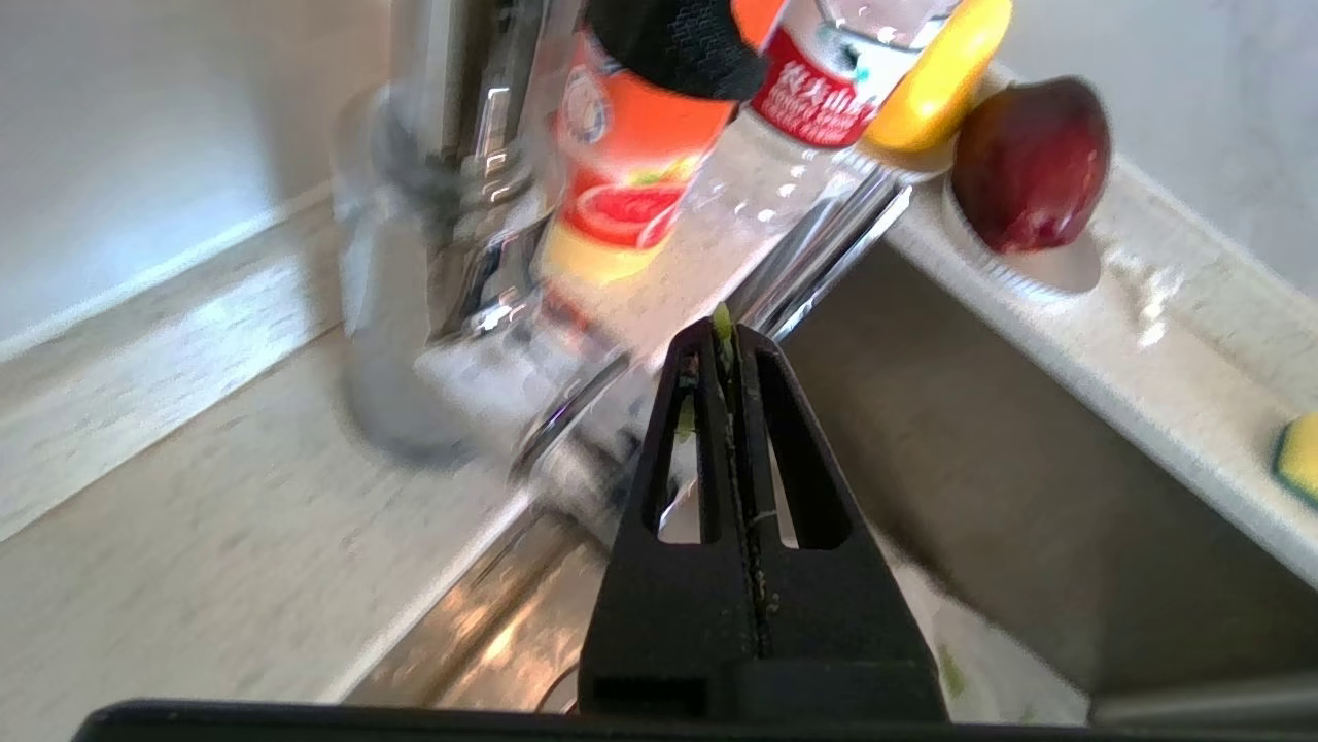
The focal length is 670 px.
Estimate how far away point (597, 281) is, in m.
0.28
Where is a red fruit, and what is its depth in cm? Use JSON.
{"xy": [1031, 164], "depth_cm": 35.3}
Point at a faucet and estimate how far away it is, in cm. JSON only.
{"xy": [411, 309], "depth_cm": 16.9}
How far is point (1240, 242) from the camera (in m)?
0.40
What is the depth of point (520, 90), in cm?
13.6
